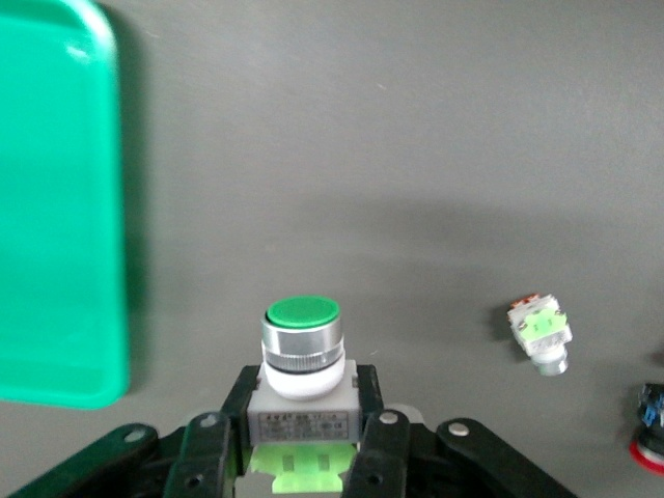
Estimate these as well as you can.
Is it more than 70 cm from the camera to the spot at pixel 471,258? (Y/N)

N

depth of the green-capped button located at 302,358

roughly 12.7 cm

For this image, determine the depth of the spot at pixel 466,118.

roughly 29.6 cm

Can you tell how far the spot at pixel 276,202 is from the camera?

roughly 32.0 cm

